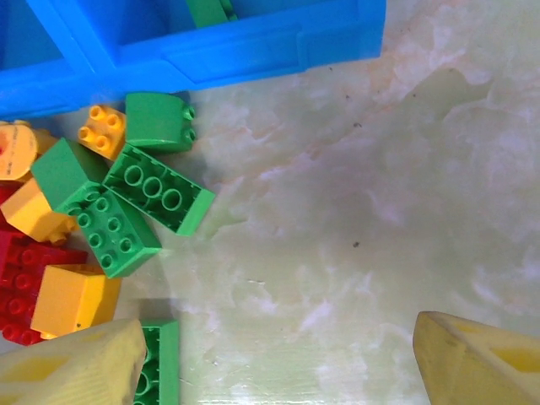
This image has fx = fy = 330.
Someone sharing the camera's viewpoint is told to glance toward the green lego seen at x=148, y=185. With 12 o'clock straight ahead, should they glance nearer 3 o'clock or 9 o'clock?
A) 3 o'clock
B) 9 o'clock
B)
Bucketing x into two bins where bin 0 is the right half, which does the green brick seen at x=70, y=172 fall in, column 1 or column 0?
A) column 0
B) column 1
B)
